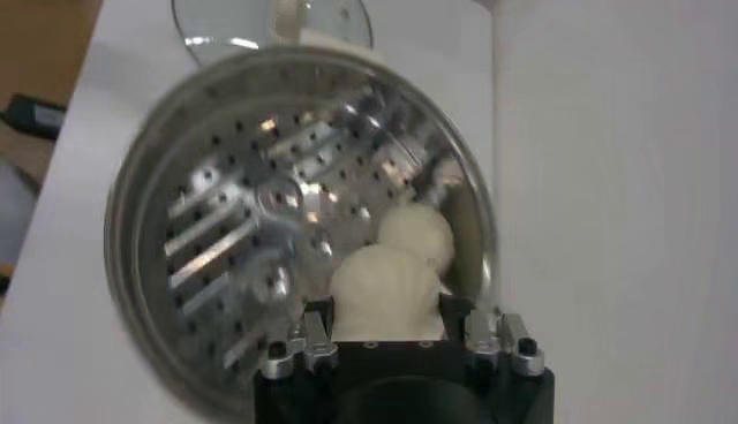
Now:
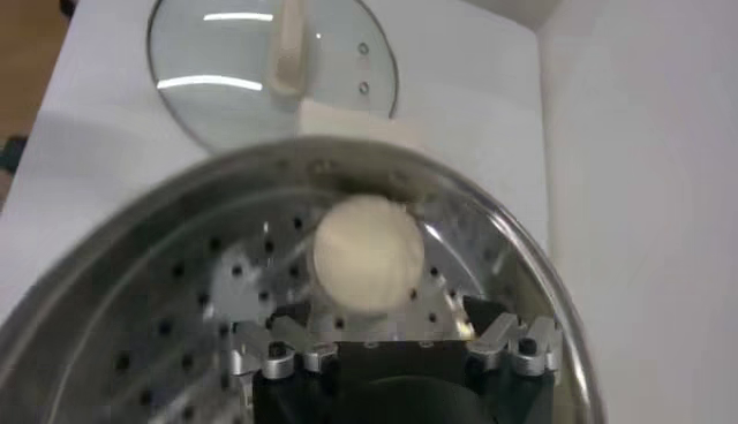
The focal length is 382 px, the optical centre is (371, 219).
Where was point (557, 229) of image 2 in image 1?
[498, 167]
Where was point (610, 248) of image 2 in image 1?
[533, 175]
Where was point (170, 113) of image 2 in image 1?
[189, 51]
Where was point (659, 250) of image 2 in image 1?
[564, 172]
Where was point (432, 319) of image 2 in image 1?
[388, 192]
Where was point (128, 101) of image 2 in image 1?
[157, 40]
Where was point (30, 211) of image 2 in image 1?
[84, 117]
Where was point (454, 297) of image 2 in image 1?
[404, 179]
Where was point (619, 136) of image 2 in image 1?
[544, 90]
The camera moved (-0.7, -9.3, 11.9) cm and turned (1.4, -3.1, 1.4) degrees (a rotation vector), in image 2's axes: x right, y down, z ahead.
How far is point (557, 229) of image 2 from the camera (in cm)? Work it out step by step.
Same point in image 1: (498, 167)
Lens distortion: small
Corrected for the turn = (498, 167) rotated by (-1.4, 3.1, -1.4) degrees = (520, 172)
Parallax in y = 172 - 229 = -57 px
Pixels from centre = 172 - 219 = -47 px
Depth = (focal length * move down - pixels from centre * move ahead) / parallax = (382 * (-9.3) - (-47) * 11.9) / (-57) = (-3552.6 - (-559.3)) / (-57) = -2993.3 / (-57) = 52.5 cm
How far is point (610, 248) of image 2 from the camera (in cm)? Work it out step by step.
Same point in image 1: (533, 175)
Lens distortion: small
Corrected for the turn = (533, 175) rotated by (-1.4, 3.1, -1.4) degrees = (556, 179)
Parallax in y = 179 - 248 = -69 px
Pixels from centre = 179 - 219 = -40 px
Depth = (focal length * move down - pixels from centre * move ahead) / parallax = (382 * (-9.3) - (-40) * 11.9) / (-69) = (-3552.6 - (-476)) / (-69) = -3076.6 / (-69) = 44.6 cm
